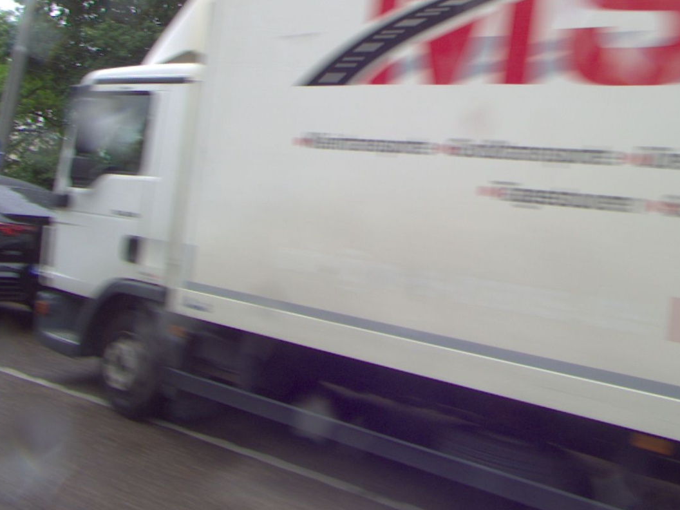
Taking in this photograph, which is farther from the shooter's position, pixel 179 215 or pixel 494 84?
pixel 179 215

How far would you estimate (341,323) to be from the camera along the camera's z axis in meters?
3.38

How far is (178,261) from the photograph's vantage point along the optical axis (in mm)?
4526

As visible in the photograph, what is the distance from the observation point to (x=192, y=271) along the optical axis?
410 centimetres

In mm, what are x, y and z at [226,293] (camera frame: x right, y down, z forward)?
(-666, 224, 3891)

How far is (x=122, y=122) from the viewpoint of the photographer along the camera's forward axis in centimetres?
460

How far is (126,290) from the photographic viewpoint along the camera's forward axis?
4616mm

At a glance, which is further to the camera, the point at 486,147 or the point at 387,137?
the point at 387,137

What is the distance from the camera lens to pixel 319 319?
346 centimetres

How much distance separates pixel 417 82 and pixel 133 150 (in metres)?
2.40

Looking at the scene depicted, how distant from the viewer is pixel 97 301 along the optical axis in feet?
15.9

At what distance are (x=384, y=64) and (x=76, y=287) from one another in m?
3.06

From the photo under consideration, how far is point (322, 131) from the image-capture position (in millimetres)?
3585

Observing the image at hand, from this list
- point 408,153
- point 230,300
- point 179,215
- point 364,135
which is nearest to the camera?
point 408,153

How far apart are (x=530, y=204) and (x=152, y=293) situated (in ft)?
8.95

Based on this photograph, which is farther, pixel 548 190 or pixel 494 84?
pixel 494 84

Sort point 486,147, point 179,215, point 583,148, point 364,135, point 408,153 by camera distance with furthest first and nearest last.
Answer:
point 179,215
point 364,135
point 408,153
point 486,147
point 583,148

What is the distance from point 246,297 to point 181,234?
981mm

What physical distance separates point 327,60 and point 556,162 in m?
1.48

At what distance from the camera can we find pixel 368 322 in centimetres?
330

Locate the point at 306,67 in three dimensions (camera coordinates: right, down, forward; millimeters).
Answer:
(-182, -1034, 3670)

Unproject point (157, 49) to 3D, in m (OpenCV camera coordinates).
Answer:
(-1.40, -1.54, 5.09)

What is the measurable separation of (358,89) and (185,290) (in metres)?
1.62
